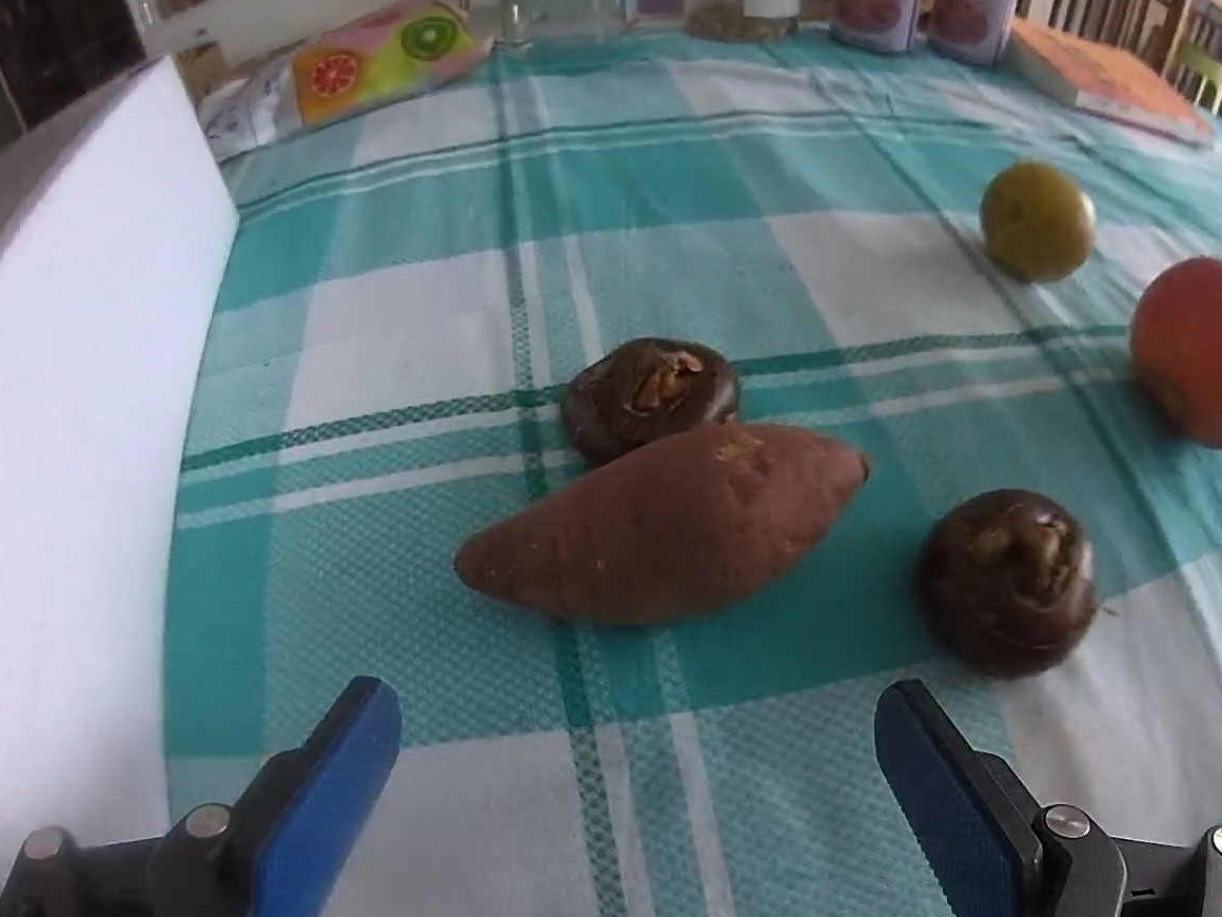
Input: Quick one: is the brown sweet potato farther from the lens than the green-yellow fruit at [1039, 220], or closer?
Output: closer
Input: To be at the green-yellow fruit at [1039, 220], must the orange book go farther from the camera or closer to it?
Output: closer
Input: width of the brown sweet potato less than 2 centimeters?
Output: nope
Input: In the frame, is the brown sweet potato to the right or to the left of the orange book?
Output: left
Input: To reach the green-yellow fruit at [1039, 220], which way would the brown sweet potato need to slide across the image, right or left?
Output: right
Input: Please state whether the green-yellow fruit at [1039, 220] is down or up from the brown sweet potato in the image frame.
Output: up
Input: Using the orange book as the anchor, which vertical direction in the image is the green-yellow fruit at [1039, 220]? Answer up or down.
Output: down
